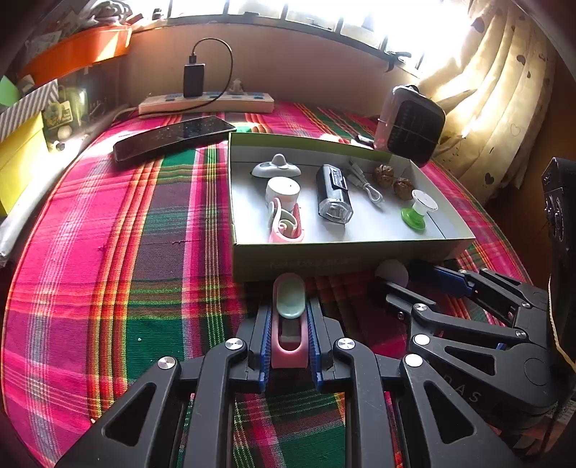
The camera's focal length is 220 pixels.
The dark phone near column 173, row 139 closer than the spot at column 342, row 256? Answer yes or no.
no
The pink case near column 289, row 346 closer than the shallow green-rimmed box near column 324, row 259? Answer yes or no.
yes
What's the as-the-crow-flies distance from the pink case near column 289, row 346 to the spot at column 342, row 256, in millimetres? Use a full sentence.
The pink case near column 289, row 346 and the spot at column 342, row 256 are 62 mm apart.
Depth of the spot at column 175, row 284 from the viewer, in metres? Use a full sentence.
Measured from the camera, the spot at column 175, row 284 is 0.123 m away.
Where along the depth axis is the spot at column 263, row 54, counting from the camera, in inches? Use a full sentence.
From the viewpoint of this photo, the spot at column 263, row 54 is 14.7 in away.
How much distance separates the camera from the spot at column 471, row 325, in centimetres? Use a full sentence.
The estimated depth of the spot at column 471, row 325 from the camera is 7.2 cm.
